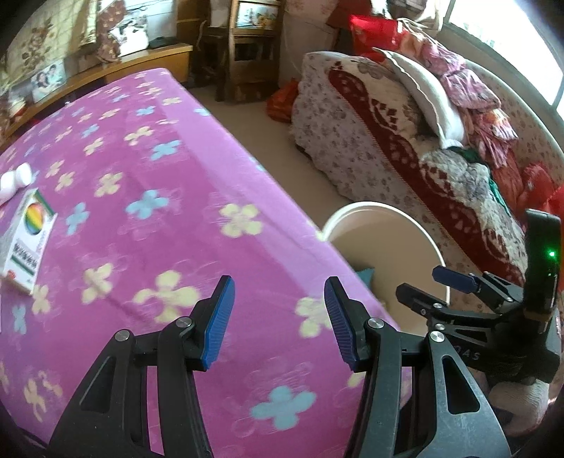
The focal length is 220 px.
### Work out how far point (314,296) is from the camera's viewpoint. I need it in inches.
6.6

### Along the viewing direction, how far away is point (170,205)? I need it in inches.
7.5

### Tell me if point (262,119) is beyond 35 in from the camera. True or false?
True

### camera to point (284,217) longer than camera to point (341,129)? True or false?
False

### Could you check which is nearer to the camera, point (349,345) or point (347,181)?
point (349,345)

### Please determine how far apart point (341,129) and point (262,119) are. I need it in inches.
23.5

